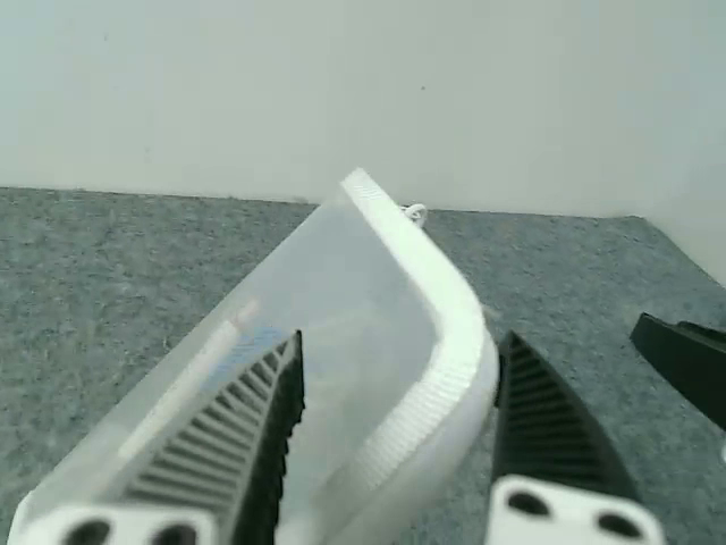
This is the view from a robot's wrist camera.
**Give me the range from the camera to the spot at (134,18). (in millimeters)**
356

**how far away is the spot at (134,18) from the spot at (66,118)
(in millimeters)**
93

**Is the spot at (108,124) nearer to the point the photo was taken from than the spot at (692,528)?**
Nope.

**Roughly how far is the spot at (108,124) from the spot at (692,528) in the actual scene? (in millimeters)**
484

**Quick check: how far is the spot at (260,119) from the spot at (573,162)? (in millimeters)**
314

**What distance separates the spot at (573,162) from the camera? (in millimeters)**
521

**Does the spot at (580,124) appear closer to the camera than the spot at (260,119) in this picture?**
Nope.

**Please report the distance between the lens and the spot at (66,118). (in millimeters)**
386

